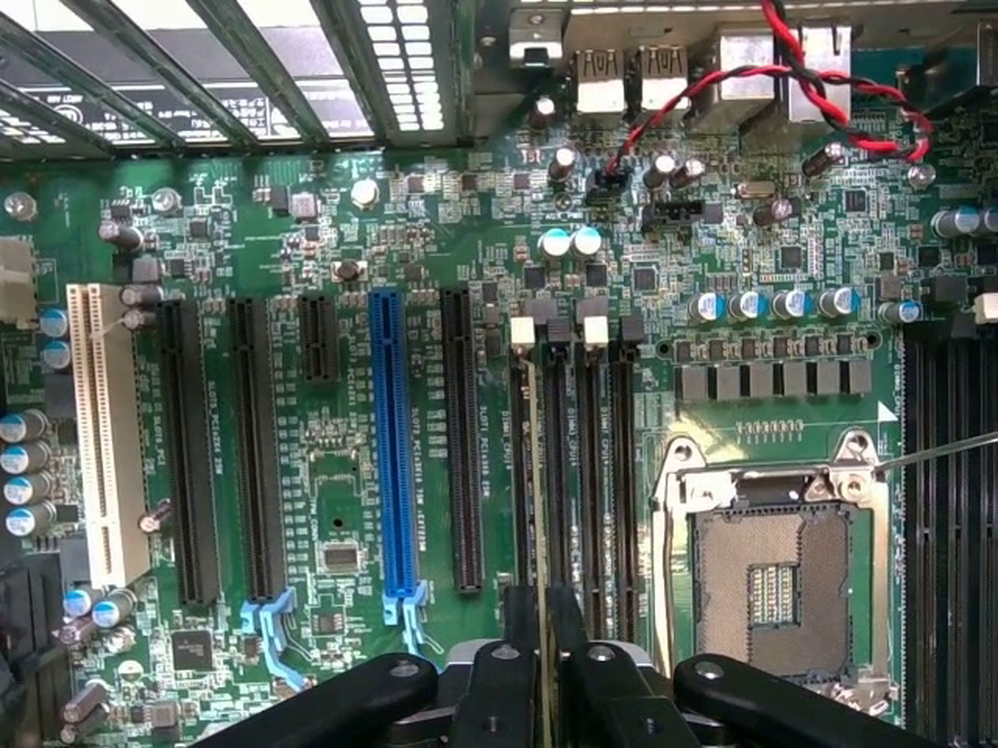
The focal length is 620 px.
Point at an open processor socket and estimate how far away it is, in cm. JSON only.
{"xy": [772, 577], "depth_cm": 19.3}
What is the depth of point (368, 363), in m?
0.186
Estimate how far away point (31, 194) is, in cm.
17.9
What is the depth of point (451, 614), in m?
0.191
